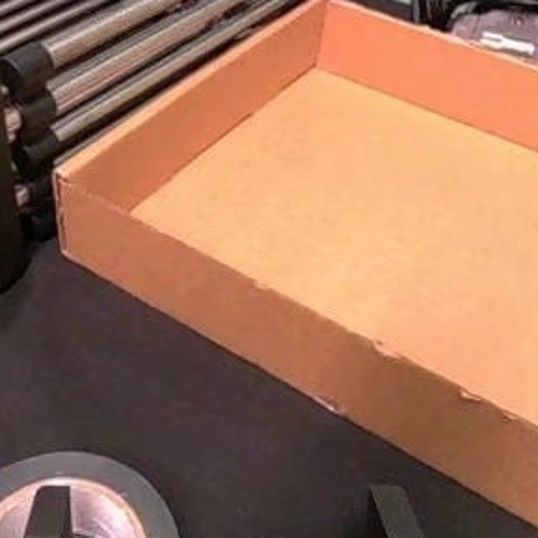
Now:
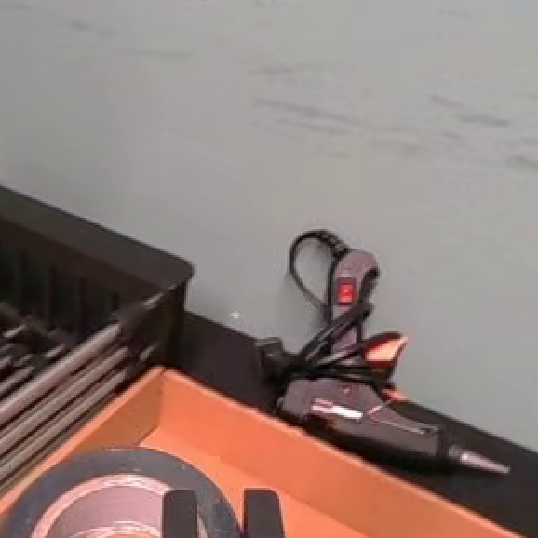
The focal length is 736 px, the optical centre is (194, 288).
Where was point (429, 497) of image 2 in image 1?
out of view
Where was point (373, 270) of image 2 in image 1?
out of view
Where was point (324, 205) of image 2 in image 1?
out of view
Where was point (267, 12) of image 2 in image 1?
out of view
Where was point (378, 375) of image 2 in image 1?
out of view
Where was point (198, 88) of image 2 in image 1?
out of view
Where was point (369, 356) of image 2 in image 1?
out of view
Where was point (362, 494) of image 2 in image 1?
out of view
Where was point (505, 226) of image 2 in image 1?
out of view
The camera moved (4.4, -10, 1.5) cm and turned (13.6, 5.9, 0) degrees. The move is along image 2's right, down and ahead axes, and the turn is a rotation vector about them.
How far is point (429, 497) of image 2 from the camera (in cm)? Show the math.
Match in image 1: out of view, so can't triangulate
Estimated depth: about 33.1 cm
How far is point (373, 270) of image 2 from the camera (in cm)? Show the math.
Match in image 1: out of view, so can't triangulate
Estimated depth: about 41.3 cm
